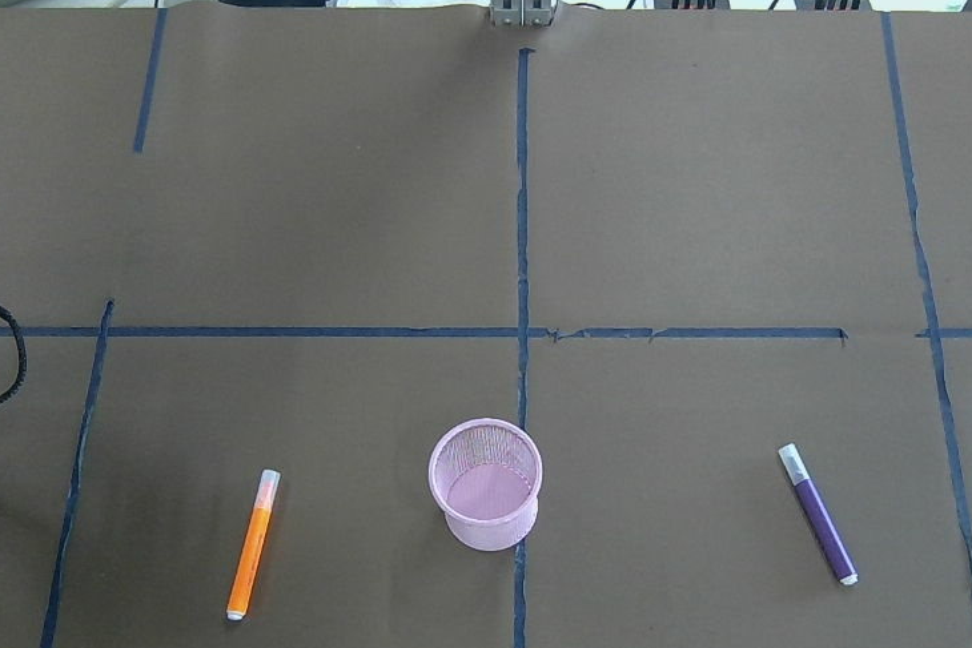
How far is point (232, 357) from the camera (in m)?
0.888
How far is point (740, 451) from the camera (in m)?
0.858
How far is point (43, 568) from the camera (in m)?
0.817
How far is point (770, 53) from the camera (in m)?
1.024
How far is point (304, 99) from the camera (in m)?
0.991
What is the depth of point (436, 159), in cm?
97.3
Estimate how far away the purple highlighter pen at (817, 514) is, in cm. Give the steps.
Real size ≈ 13.6 cm
Edges: (784, 445), (850, 584)
Apparent size = √((850 − 784)² + (584 − 445)²) = 154 px
Focal length ≈ 930 px
Distance = focal length × real size / apparent size = 930 × 13.6 / 154 = 82.1 cm
